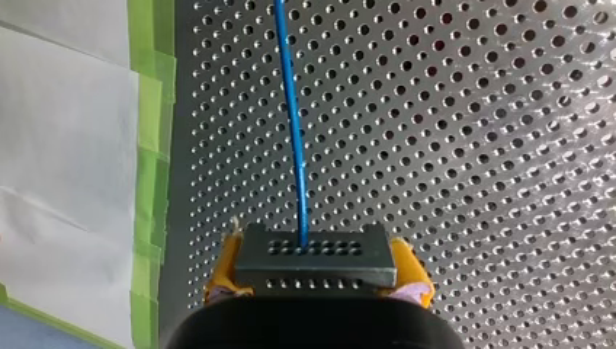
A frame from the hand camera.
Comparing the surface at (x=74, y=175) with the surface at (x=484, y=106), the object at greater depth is the surface at (x=74, y=175).
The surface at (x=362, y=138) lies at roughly 15in from the camera.
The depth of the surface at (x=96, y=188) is 21in.
